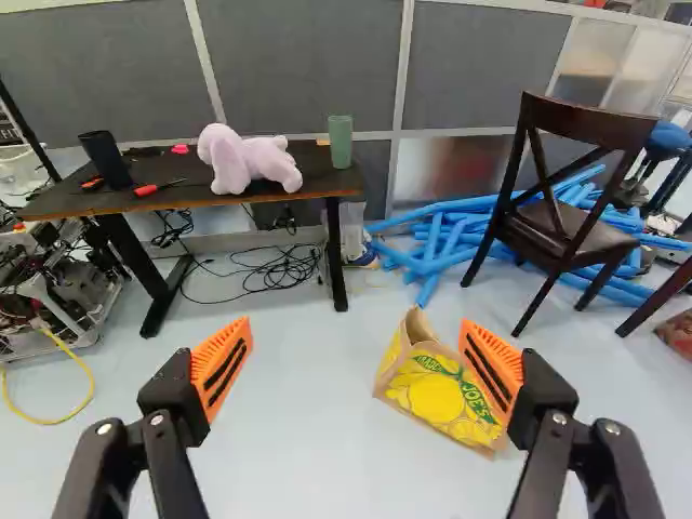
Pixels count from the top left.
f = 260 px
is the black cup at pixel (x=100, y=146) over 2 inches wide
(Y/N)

Y.

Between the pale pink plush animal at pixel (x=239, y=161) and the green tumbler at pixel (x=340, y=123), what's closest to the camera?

The pale pink plush animal is closer.

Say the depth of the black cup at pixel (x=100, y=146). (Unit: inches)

Around 30.0 inches.

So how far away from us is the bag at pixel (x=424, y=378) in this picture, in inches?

34.5 inches, roughly.

